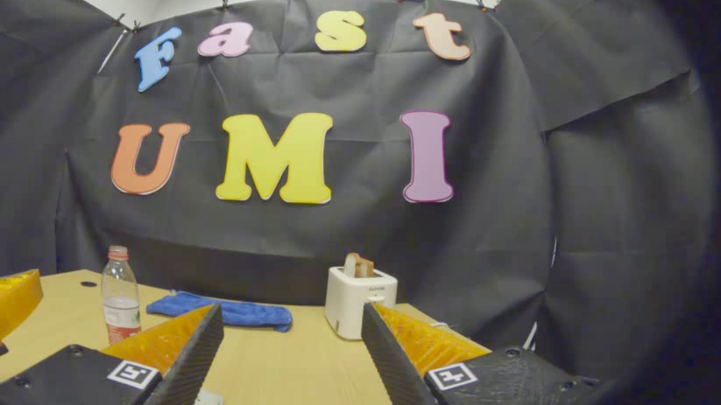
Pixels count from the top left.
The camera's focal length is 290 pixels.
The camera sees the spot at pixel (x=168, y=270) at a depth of 0.702 m.
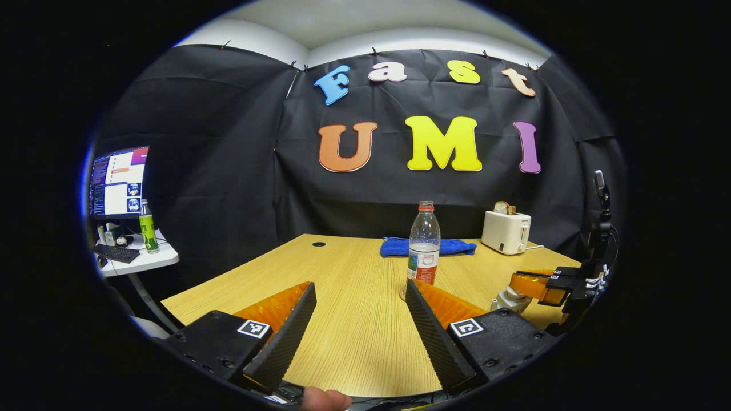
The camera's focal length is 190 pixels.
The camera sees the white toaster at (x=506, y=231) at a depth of 0.464 m.
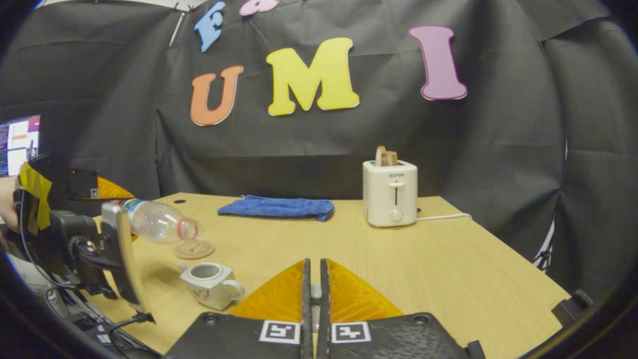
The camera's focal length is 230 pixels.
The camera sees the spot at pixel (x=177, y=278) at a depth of 0.294 m.
